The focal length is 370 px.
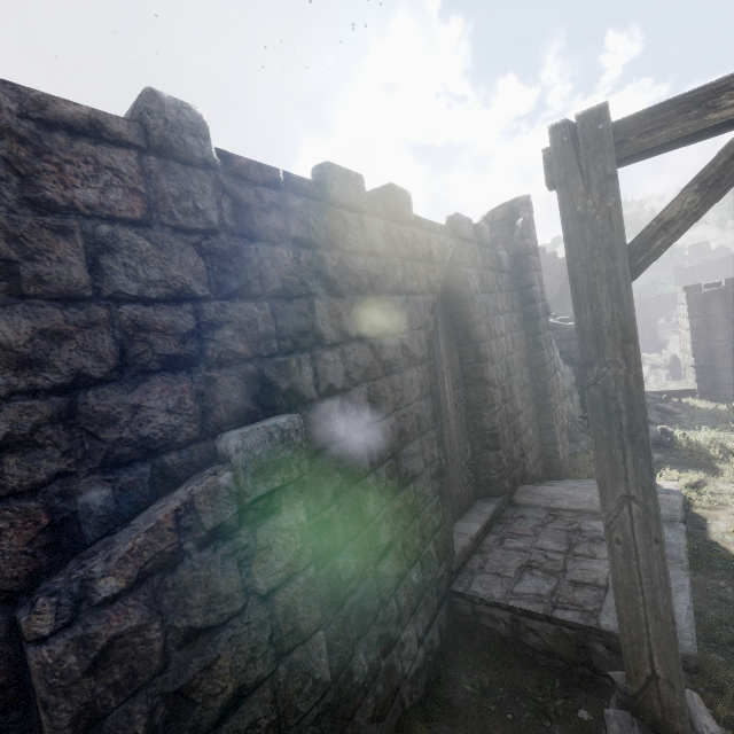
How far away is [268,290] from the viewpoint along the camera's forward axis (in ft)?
8.66

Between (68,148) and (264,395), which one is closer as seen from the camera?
(68,148)

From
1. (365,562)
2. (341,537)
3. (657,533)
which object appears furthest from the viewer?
(365,562)

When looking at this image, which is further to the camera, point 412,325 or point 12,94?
point 412,325

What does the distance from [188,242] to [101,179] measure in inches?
18.9

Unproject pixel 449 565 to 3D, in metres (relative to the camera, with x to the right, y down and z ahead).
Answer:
(1.06, 2.57, 4.74)

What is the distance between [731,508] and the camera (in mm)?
6406

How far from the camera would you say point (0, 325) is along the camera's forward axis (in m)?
1.55

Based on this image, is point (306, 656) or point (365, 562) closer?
point (306, 656)

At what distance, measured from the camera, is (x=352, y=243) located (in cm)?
348

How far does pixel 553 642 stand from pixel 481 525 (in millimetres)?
1709

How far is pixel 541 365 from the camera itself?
325 inches

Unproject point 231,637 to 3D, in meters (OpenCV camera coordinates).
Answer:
(-0.72, 1.43, 1.94)

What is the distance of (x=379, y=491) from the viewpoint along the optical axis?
11.7ft

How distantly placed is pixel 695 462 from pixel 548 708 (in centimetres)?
786

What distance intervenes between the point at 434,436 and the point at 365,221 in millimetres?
2651

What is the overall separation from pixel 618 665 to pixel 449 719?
1.78 metres

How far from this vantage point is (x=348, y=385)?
332 cm

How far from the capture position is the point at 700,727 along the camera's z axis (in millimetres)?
2188

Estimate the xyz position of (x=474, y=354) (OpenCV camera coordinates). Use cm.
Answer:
(180, -20, 617)

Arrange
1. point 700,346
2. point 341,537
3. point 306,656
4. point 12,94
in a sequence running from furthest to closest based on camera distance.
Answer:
point 700,346 > point 341,537 > point 306,656 > point 12,94

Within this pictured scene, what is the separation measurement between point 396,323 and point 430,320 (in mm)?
815

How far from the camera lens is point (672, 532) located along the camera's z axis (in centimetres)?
490
